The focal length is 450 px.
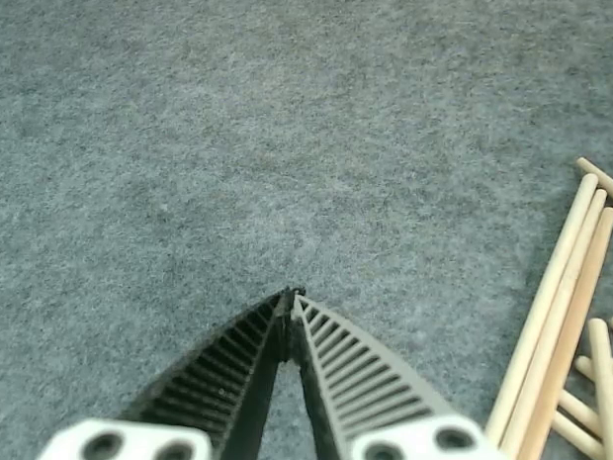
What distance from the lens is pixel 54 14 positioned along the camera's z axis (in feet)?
1.10

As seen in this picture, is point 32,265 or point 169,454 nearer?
point 169,454

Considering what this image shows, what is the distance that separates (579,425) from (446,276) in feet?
0.21

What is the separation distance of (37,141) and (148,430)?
24.7 cm

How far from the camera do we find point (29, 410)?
18.2 cm

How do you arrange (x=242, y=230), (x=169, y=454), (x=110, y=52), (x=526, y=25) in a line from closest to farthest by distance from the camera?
(x=169, y=454), (x=242, y=230), (x=526, y=25), (x=110, y=52)

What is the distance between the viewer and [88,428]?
74mm

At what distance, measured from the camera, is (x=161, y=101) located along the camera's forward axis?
0.26m

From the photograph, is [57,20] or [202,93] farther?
[57,20]

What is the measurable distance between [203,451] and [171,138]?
0.663 ft

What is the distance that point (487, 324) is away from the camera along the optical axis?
0.544 feet

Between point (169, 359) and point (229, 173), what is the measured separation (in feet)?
0.31

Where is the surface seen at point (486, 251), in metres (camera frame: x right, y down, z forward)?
(0.073, 0.009, 0.180)

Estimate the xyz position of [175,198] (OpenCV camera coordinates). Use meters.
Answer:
(-0.065, -0.016, 0.223)

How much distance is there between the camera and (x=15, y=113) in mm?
282

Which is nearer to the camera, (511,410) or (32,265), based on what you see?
(511,410)

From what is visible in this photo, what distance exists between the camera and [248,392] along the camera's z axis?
3.74 inches

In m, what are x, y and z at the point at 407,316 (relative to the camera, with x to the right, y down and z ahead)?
(0.039, 0.033, 0.173)

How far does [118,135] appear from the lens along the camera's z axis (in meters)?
0.25

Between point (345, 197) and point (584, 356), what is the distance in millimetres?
110

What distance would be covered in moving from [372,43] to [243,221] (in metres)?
0.13

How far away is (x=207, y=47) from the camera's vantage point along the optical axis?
280 millimetres

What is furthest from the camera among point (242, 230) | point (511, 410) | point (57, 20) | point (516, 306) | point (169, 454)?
point (57, 20)
